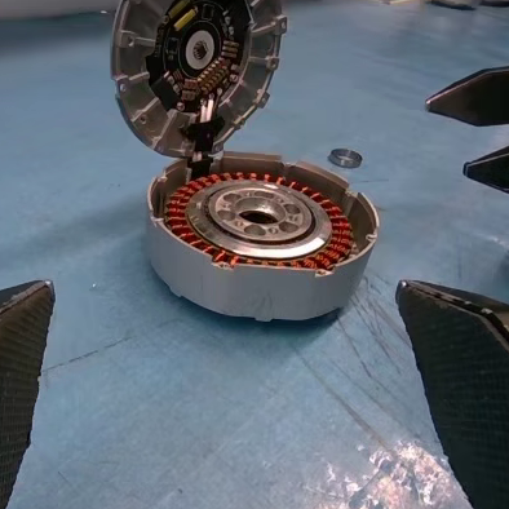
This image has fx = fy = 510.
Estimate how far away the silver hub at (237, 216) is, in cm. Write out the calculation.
Real size ≈ 6.0 cm
Edge pixels: (187, 209), (330, 230)
Apparent size = sqrt((330 - 187)^2 + (230 - 209)^2) = 145 px
Distance = focal length * real size / apparent size = 510 * 6.0 / 145 = 21.1 cm
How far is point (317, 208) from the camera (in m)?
0.222
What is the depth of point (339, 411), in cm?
16.9
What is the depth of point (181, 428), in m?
0.159
